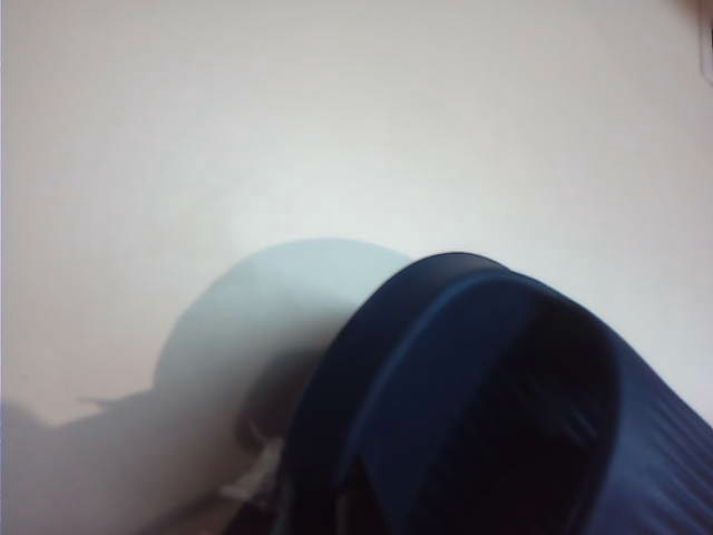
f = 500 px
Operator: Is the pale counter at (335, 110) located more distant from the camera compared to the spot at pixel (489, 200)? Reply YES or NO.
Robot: NO
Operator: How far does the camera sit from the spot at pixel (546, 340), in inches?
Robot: 5.8in
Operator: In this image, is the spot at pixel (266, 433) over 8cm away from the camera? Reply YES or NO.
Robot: YES
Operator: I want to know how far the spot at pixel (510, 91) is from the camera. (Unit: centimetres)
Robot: 23.6cm
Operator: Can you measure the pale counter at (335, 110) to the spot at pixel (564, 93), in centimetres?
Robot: 14.3cm
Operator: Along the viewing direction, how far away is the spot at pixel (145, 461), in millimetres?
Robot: 125mm
